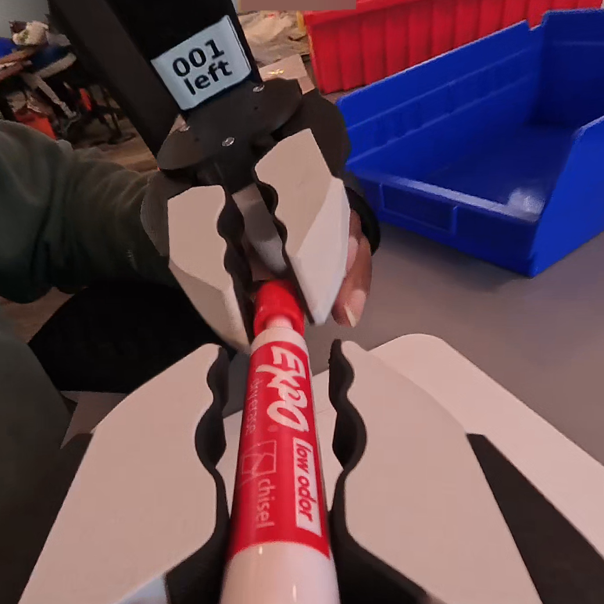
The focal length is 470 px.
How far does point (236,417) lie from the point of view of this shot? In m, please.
0.28
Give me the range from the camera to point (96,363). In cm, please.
33
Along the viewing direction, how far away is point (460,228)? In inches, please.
15
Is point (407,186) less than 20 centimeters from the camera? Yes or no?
no
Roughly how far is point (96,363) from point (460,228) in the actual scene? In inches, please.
11
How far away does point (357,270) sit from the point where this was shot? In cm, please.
21
